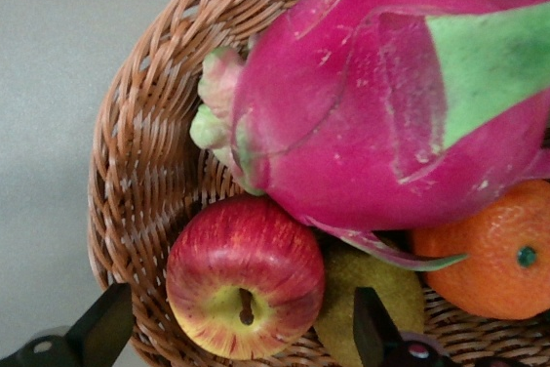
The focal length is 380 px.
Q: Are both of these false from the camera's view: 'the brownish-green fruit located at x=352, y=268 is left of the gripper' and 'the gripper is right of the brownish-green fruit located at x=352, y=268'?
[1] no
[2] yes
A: 2
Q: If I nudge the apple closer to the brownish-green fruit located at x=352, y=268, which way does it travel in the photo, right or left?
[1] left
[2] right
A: 2
